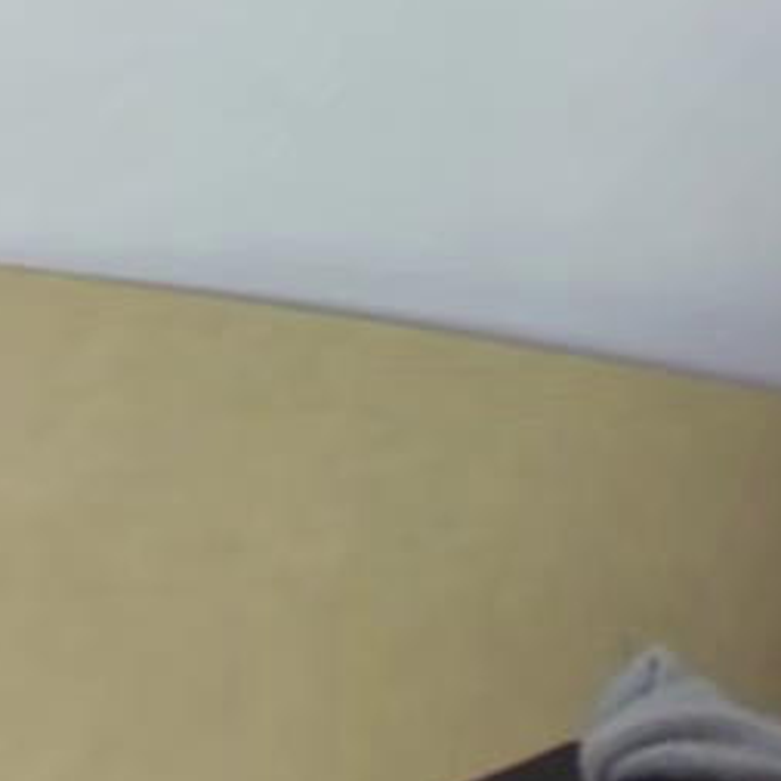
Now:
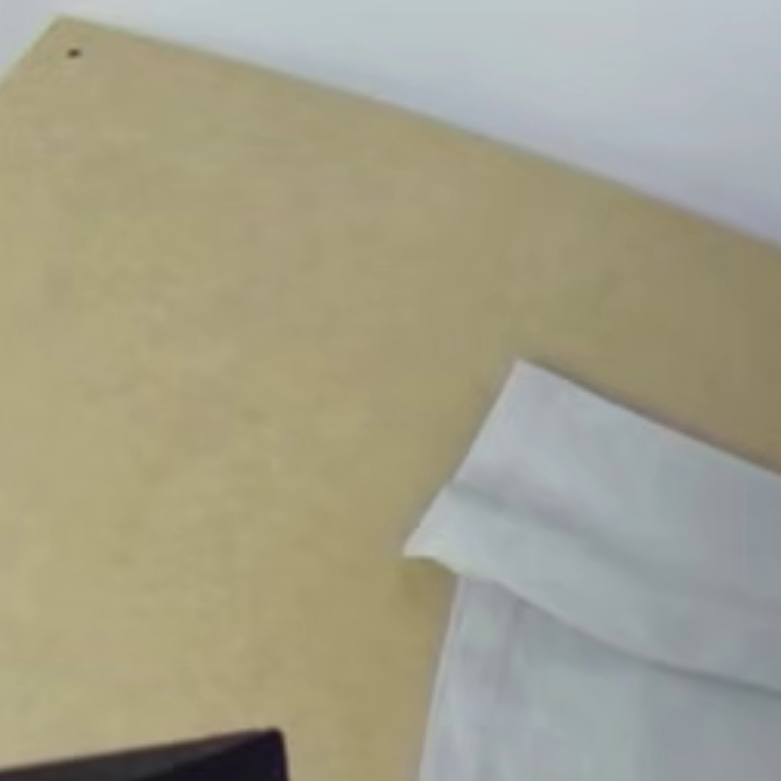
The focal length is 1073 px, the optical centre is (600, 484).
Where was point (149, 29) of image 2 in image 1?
out of view
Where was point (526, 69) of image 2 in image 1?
[599, 199]
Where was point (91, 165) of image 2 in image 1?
out of view
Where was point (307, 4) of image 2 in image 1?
[175, 152]
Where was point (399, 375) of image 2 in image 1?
out of view
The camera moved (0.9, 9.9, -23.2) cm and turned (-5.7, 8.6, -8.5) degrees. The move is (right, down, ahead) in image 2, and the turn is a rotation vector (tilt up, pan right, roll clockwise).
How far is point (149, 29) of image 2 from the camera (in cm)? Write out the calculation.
Same point in image 1: out of view, so can't triangulate
Estimated depth ≈ 46.5 cm
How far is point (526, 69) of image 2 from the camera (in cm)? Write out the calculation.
Same point in image 1: (599, 199)
Lens distortion: too large to triangulate
Estimated depth ≈ 47.5 cm
